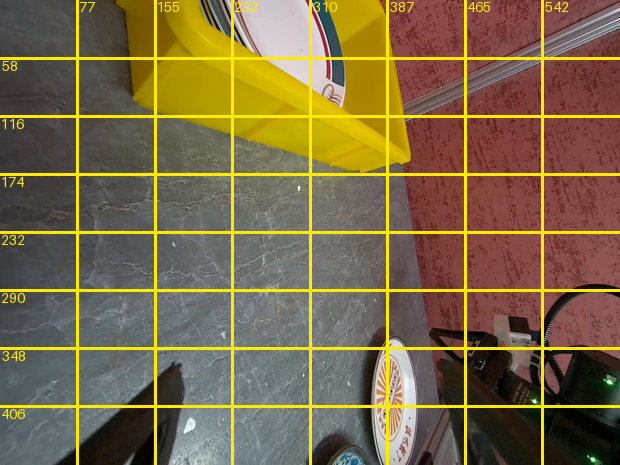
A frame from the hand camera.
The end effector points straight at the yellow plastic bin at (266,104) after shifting 0.037 m to the left and 0.075 m up.
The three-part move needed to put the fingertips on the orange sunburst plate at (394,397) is 0.131 m to the right, 0.339 m down and 0.207 m forward.
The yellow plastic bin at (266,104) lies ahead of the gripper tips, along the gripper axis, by 0.162 m.
